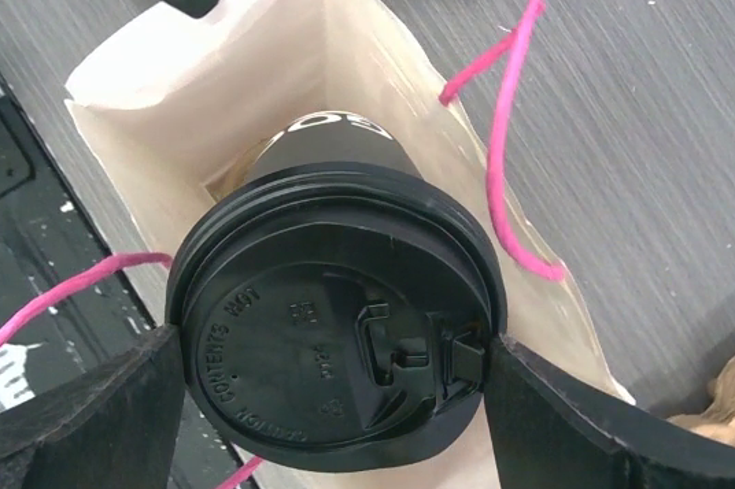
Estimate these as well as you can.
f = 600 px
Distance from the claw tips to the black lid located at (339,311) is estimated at 1.5cm.
